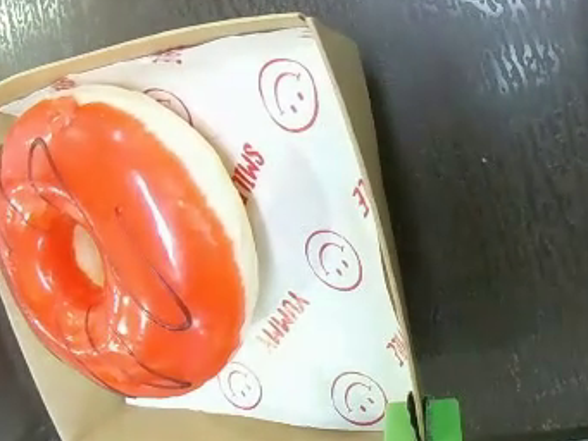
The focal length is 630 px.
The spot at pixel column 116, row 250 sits 6.0 in from the camera.
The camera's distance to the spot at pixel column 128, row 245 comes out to 5.9 in.
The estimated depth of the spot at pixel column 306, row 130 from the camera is 6.0 in.
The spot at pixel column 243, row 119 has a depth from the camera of 6.2 in.
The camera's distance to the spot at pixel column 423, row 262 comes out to 8.0 in.
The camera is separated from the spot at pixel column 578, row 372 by 7.2 in.
